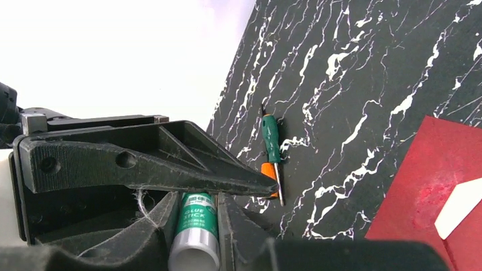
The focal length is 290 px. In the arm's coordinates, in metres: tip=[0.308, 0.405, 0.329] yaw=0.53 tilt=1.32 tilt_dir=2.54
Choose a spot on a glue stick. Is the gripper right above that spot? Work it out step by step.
Glue stick: at (194, 256)
Where the gripper would land: (442, 208)
Gap right in the picture ≈ 0.032 m (measured in the arm's xy plane; from this camera angle, the point appears left of the landing spot)
Gap up in the picture ≈ -0.024 m
Picture right, in the arm's axes = (cos(yaw), sin(yaw)) = (cos(0.53), sin(0.53)) = (0.863, 0.506)
Picture up, in the arm's axes = (-sin(yaw), cos(yaw)) = (-0.506, 0.863)
Move = gap right × picture right + gap up × picture up = 0.032 × (0.863, 0.506) + (-0.024) × (-0.506, 0.863) = (0.040, -0.005) m
New position = tip + move = (0.308, 0.405) + (0.040, -0.005) = (0.348, 0.400) m
Distance to move = √(0.040² + (-0.005)²) = 0.040 m
Lined up (within 0.02 m)? 0.040 ≥ 0.02, so no
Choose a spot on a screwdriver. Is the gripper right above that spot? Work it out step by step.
Screwdriver: at (270, 134)
Where the gripper would land: (442, 208)
Gap right in the picture ≈ -0.230 m
Gap up in the picture ≈ 0.137 m
Picture right, in the arm's axes = (cos(yaw), sin(yaw)) = (cos(0.53), sin(0.53)) = (0.863, 0.506)
Picture up, in the arm's axes = (-sin(yaw), cos(yaw)) = (-0.506, 0.863)
Move = gap right × picture right + gap up × picture up = -0.230 × (0.863, 0.506) + 0.137 × (-0.506, 0.863) = (-0.268, 0.002) m
New position = tip + move = (0.308, 0.405) + (-0.268, 0.002) = (0.040, 0.407) m
Distance to move = √((-0.268)² + 0.002²) = 0.268 m
Lined up (within 0.02 m)? 0.268 ≥ 0.02, so no
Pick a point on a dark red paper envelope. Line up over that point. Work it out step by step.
Dark red paper envelope: at (450, 159)
Where the gripper would land: (442, 208)
Gap right in the picture ≈ 0.014 m
Gap up in the picture ≈ 0.051 m
Picture right, in the arm's axes = (cos(yaw), sin(yaw)) = (cos(0.53), sin(0.53)) = (0.863, 0.506)
Picture up, in the arm's axes = (-sin(yaw), cos(yaw)) = (-0.506, 0.863)
Move = gap right × picture right + gap up × picture up = 0.014 × (0.863, 0.506) + 0.051 × (-0.506, 0.863) = (-0.014, 0.051) m
New position = tip + move = (0.308, 0.405) + (-0.014, 0.051) = (0.294, 0.456) m
Distance to move = √((-0.014)² + 0.051²) = 0.053 m
Lined up already (within 0.02 m)? 0.053 ≥ 0.02, so no
